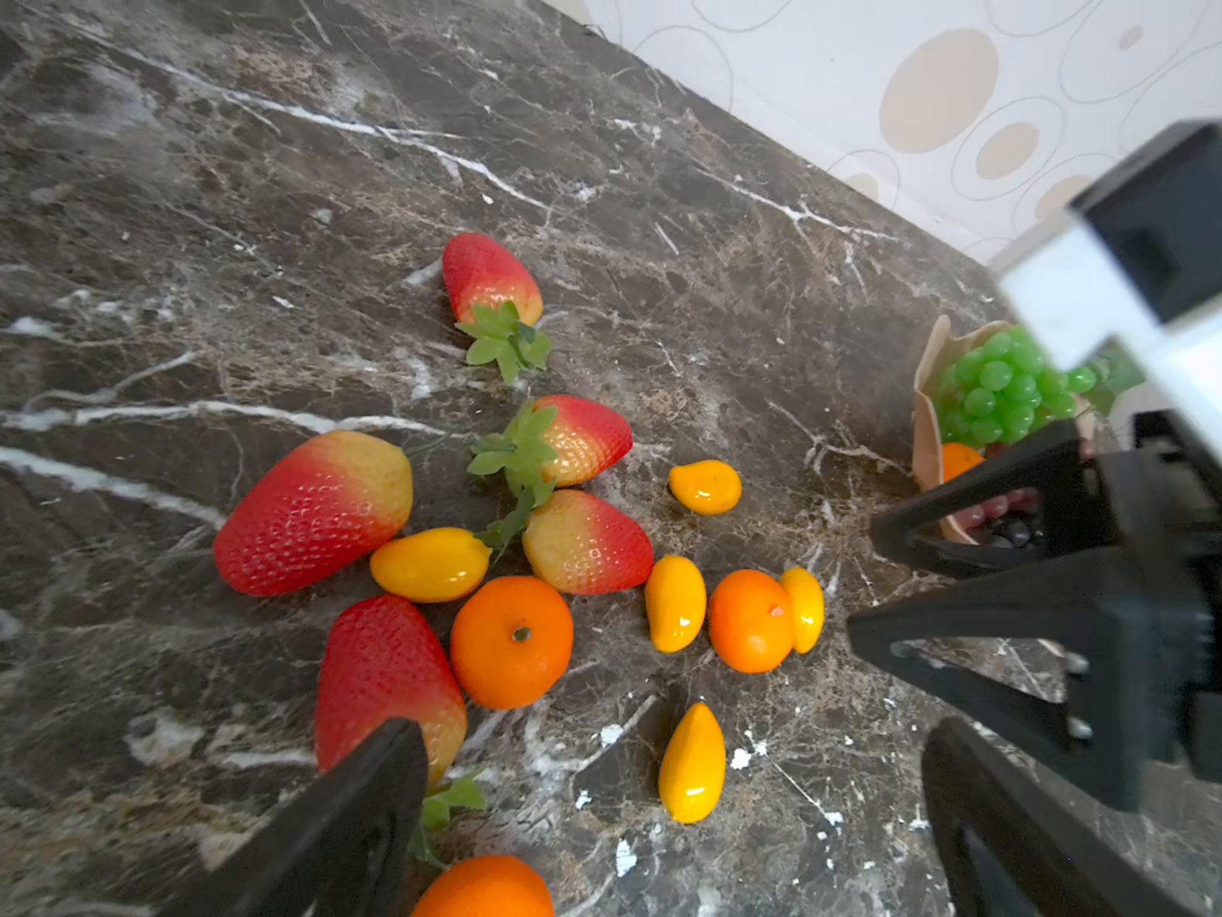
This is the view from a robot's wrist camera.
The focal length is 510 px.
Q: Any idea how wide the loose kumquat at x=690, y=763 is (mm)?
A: 24 millimeters
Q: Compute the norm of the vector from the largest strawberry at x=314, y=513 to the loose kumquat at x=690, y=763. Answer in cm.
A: 15.7 centimeters
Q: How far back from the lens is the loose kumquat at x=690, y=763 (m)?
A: 0.198 meters
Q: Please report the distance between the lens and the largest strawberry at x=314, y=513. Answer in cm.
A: 16.5 centimeters
